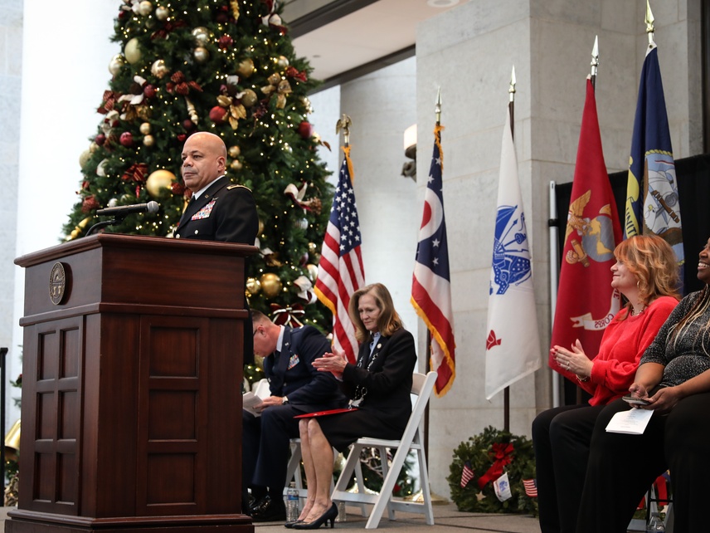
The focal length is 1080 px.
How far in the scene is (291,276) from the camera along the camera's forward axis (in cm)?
693

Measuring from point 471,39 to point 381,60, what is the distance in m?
3.97

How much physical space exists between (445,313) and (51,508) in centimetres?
329

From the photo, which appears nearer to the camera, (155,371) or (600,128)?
(155,371)

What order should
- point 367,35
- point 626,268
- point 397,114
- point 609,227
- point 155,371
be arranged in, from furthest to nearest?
1. point 397,114
2. point 367,35
3. point 609,227
4. point 626,268
5. point 155,371

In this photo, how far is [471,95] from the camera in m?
7.01

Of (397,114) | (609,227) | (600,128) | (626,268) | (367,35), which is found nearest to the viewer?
(626,268)

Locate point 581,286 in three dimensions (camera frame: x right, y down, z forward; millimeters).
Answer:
(1188, 102, 5679)

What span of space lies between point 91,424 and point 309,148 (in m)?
4.30

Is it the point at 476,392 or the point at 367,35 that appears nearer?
the point at 476,392

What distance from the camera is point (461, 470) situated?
6.20 m

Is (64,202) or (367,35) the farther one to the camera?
(367,35)

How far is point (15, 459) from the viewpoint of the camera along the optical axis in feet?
24.3

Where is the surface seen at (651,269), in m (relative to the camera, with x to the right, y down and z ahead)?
(1.11, 0.01, 4.06)

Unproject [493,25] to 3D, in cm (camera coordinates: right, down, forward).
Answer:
(88, -153, 687)

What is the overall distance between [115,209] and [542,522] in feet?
6.43

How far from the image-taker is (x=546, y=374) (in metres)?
6.37

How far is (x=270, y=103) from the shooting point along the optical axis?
7021 mm

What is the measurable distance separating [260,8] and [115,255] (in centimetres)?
425

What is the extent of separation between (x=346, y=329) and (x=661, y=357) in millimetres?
3241

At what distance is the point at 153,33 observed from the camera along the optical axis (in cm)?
689

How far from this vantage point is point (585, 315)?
18.6 ft

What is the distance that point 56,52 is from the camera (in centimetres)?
763
